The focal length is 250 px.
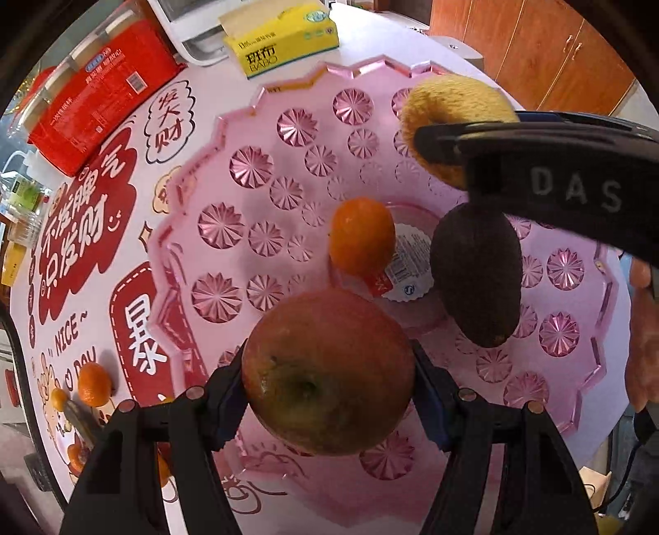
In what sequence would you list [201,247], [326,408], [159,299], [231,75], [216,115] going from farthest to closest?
[231,75]
[216,115]
[201,247]
[159,299]
[326,408]

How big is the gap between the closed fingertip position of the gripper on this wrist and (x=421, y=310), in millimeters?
66

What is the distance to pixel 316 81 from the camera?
13.6 cm

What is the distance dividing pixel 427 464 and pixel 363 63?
24.8 cm

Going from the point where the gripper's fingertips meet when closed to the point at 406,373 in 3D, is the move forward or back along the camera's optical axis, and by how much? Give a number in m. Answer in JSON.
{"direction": "back", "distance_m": 0.048}

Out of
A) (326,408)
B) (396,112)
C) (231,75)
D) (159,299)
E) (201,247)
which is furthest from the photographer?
(231,75)

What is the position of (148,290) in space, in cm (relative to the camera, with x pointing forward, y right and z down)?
(18.5, -15.9, 1.0)

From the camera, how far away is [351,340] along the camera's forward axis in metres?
0.075

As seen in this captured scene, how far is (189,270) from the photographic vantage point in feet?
0.393

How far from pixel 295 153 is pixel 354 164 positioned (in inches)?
1.67

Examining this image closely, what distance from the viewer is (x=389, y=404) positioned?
7.4cm

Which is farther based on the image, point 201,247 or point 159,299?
point 201,247

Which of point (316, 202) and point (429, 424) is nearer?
point (429, 424)

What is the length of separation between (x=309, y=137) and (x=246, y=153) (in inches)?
1.79

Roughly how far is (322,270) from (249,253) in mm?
49

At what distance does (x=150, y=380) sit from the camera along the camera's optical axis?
167 millimetres

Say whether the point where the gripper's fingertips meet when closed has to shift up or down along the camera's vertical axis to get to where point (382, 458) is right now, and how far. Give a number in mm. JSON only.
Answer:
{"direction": "down", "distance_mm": 51}

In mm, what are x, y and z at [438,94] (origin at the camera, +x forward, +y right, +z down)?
(87, 52, -86)

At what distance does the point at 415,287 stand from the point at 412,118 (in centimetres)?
10.3

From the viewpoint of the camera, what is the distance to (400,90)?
0.141 metres

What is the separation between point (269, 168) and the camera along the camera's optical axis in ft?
0.497

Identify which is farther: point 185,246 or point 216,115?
point 216,115

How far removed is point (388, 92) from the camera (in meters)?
0.143

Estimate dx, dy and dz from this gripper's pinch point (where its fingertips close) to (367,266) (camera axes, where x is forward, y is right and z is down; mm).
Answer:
(5, 21, -42)

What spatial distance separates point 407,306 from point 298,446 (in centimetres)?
11.0

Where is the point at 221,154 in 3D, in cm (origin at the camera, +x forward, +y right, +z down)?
(13.3, -6.5, -7.7)

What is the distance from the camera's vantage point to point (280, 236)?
0.521 feet
